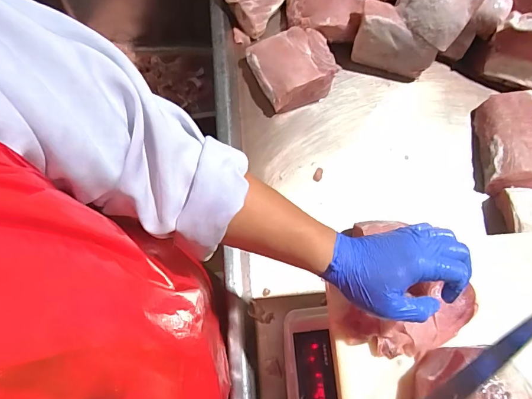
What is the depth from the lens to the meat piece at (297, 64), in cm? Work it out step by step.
Edges: (258, 85), (331, 52)
Physical size across the view ≈ 14.9 cm
Apparent size = √((331 - 258)² + (85 - 52)²) = 80 px
Focal length ≈ 380 px
Distance = focal length · physical size / apparent size = 380 · 14.9 / 80 = 70.8 cm
